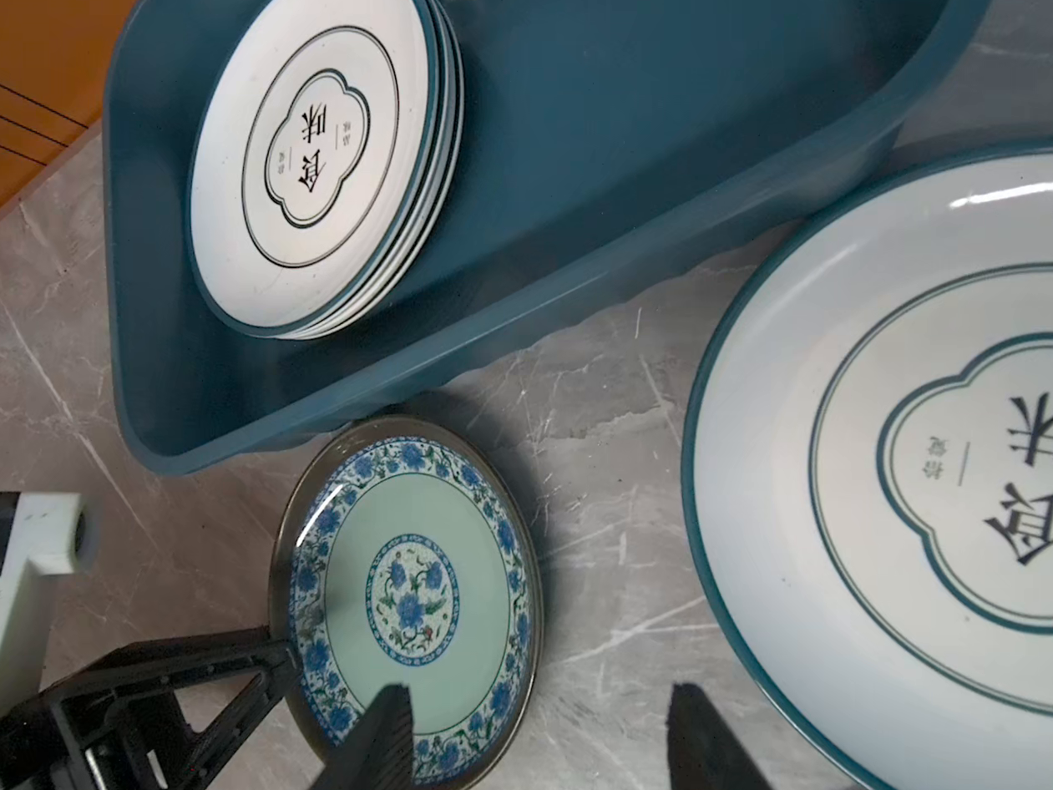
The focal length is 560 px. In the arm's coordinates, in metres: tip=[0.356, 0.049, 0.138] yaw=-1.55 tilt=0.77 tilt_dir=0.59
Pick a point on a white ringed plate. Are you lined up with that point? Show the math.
White ringed plate: pixel (1040, 497)
Going straight down, the gripper lands at: (695, 592)
Error right in the image ≈ 0.099 m
Error up in the image ≈ 0.032 m
Image right, in the arm's axes = (cos(yaw), sin(yaw)) = (cos(-1.55), sin(-1.55)) = (0.021, -1.000)
Image up, in the arm's axes = (-sin(yaw), cos(yaw)) = (1.000, 0.021)
Move = error right × image right + error up × image up = 0.099 × (0.021, -1.000) + 0.032 × (1.000, 0.021) = (0.034, -0.098) m
New position = tip + move = (0.356, 0.049) + (0.034, -0.098) = (0.390, -0.049) m
Length of the move = √(0.034² + (-0.098)²) = 0.104 m
Lined up (within 0.02 m)? 0.104 ≥ 0.02, so no
